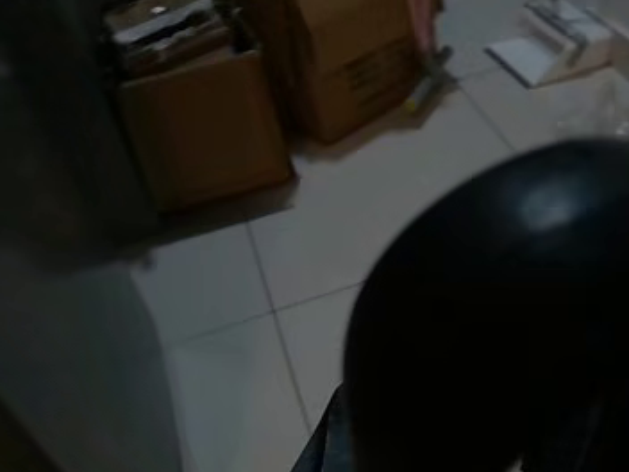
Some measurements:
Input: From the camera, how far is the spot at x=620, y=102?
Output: 4.4 feet.
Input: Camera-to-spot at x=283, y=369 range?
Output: 3.8 feet.
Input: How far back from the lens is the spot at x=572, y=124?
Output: 4.5 feet.
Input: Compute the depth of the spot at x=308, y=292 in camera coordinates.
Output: 4.2 feet.
